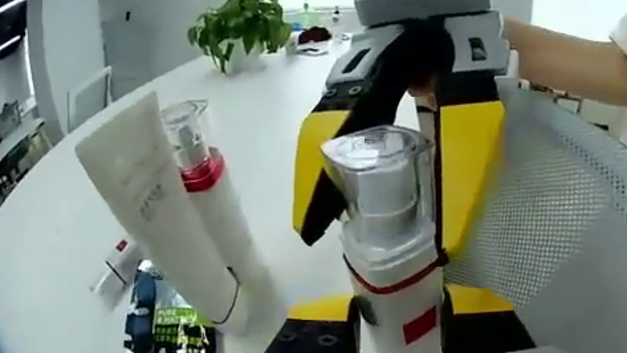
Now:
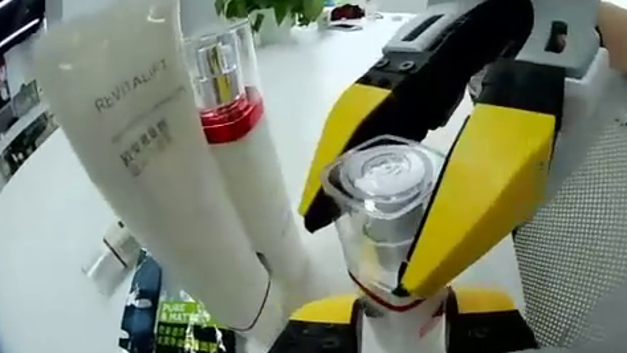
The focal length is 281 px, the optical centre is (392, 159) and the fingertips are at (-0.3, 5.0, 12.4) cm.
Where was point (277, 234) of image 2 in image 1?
[241, 251]
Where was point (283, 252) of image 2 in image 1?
[246, 265]
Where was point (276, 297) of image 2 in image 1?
[243, 300]
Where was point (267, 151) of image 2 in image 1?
[228, 194]
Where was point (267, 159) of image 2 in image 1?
[229, 199]
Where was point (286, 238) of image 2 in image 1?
[249, 253]
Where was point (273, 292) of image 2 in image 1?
[240, 296]
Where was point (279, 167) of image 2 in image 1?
[238, 204]
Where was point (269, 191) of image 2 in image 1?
[233, 222]
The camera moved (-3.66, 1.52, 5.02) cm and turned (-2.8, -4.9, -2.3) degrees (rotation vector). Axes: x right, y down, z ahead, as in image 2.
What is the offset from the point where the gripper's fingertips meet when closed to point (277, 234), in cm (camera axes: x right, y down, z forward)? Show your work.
Same point in image 1: (241, 251)
Lens distortion: too large to triangulate
Depth by eye: about 14.9 cm
Right of the camera: about -6.6 cm
Down from the camera: about 4.3 cm
From the fingertips = (right, down, depth) - fingertips = (-6.6, 4.3, 14.9) - (-0.3, 5.0, 12.4) = (-6.3, -0.7, 2.5) cm
Would the fingertips close on that exact spot? no
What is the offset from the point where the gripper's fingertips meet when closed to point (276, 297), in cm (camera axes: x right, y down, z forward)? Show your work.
Same point in image 1: (243, 300)
Lens distortion: too large to triangulate
Depth by eye: about 15.3 cm
Right of the camera: about -7.4 cm
Down from the camera: about 8.8 cm
From the fingertips = (right, down, depth) - fingertips = (-7.4, 8.8, 15.3) - (-0.3, 5.0, 12.4) = (-7.1, 3.8, 2.9) cm
Would the fingertips close on that exact spot? no
